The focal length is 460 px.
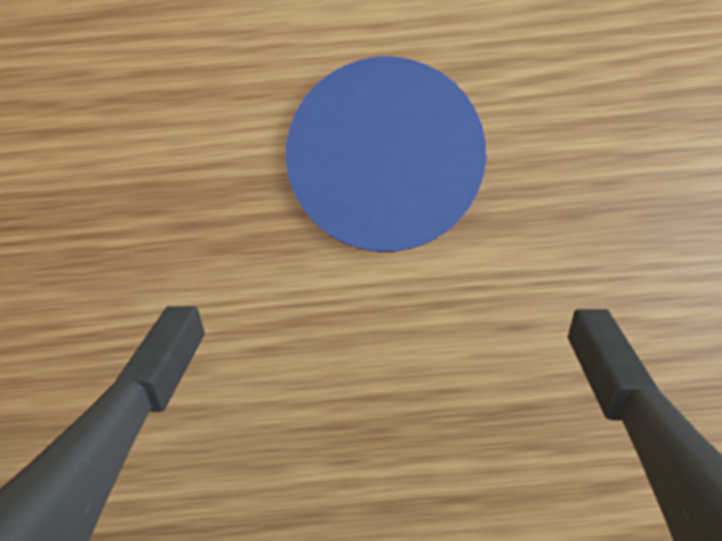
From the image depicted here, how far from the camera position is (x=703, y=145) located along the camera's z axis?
0.223 metres

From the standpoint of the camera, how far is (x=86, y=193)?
235 mm

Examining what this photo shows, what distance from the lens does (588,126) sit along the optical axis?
0.227 metres

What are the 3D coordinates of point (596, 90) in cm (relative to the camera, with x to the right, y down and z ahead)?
(11.7, -8.9, 22.8)

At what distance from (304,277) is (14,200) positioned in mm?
151

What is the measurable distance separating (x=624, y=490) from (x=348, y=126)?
0.704 feet

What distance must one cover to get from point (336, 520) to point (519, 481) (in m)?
0.087

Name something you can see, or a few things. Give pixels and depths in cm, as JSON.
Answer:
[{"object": "coaster", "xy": [385, 154], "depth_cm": 22.6}]

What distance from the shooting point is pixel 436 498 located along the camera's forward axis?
214 millimetres

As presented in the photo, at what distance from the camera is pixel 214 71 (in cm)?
23.8

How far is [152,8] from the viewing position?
24.2 centimetres

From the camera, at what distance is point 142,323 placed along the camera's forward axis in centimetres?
22.8

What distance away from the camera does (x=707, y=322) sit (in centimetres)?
21.6

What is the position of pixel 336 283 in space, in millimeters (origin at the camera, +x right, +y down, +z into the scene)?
(-12, 6, 225)

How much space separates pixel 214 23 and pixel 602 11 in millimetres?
197
